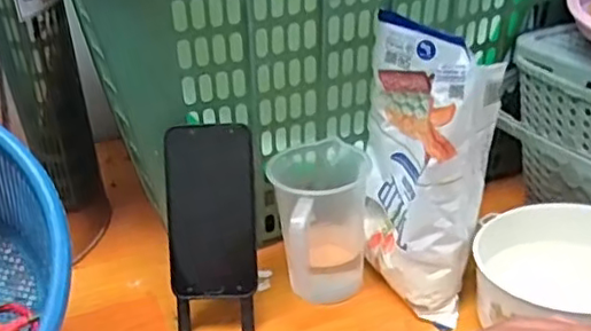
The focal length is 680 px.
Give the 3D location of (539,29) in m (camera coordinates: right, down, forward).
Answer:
(0.253, -0.141, 0.704)

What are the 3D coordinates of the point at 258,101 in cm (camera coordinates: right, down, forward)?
(-3.4, -5.9, 61.7)

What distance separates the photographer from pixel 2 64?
0.648 m

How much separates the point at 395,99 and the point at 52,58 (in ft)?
1.130

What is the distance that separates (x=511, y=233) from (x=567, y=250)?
5.4 cm

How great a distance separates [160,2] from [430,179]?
26.2 centimetres

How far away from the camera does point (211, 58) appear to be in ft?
1.901

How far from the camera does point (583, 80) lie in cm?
59.0

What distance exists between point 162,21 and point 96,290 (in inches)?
11.79

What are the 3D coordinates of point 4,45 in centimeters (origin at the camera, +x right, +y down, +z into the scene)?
(-27.6, -11.4, 63.7)

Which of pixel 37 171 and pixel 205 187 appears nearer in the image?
pixel 37 171

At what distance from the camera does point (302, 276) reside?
1.943 feet

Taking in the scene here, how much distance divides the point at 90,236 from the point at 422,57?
428 millimetres

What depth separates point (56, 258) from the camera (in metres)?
0.449

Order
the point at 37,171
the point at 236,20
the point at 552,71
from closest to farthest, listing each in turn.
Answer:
the point at 37,171, the point at 236,20, the point at 552,71

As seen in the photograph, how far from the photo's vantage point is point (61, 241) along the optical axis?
17.93 inches

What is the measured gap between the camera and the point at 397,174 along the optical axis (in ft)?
2.149

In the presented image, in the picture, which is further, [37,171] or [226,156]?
[226,156]

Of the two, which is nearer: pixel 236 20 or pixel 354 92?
pixel 236 20

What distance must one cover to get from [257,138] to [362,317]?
0.193 m

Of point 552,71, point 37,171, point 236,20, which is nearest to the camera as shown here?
point 37,171

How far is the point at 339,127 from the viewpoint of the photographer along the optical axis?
0.670 m

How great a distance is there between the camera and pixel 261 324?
0.630m
